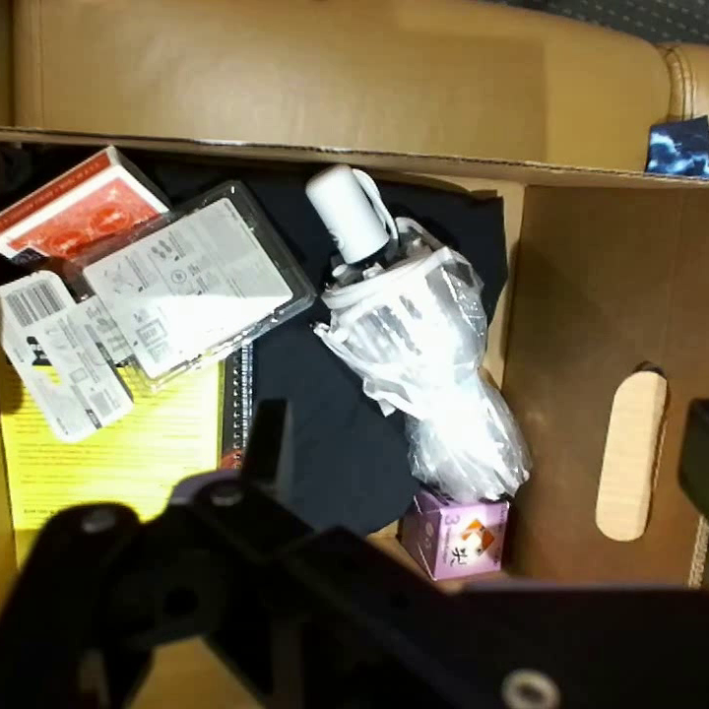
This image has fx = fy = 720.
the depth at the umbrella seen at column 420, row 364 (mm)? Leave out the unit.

502

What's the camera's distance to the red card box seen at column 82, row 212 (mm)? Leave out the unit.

439

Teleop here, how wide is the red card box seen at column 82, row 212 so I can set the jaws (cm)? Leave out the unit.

4.9

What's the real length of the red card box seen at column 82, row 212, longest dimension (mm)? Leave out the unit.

99

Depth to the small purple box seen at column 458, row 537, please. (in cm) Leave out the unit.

55.0

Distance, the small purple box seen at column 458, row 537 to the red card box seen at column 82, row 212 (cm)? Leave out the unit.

35.1

